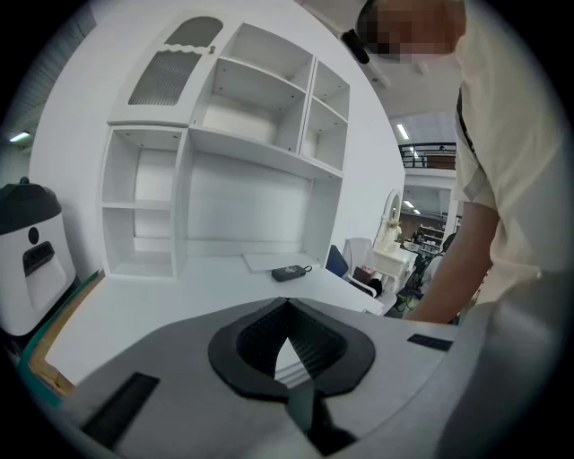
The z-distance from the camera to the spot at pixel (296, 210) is 85.9 centimetres.
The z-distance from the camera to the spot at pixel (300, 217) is 88.7 centimetres.
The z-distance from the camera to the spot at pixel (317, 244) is 80.8 centimetres.
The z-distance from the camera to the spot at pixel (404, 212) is 459.7 centimetres.
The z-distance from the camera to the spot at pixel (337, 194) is 69.5 centimetres.
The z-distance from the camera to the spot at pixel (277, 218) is 80.8 centimetres.
